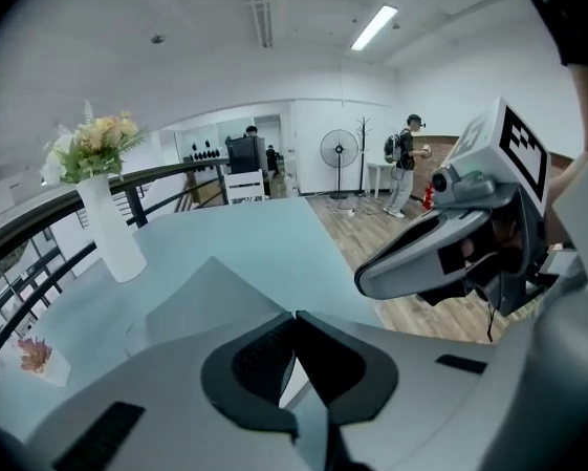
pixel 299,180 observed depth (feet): 11.4
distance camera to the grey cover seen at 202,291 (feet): 0.8
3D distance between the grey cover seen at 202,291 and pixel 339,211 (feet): 8.8
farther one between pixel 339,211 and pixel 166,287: pixel 339,211
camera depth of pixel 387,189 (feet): 11.6
